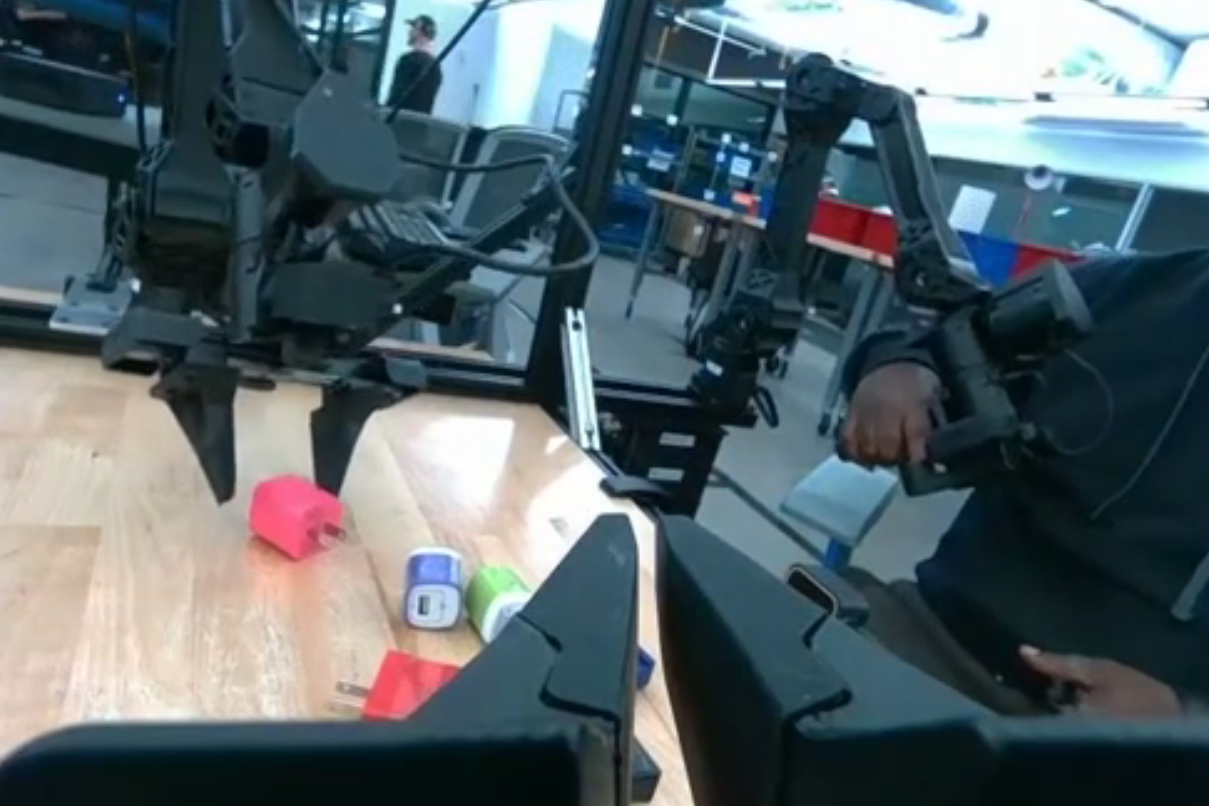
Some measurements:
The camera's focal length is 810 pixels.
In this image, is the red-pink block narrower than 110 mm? yes
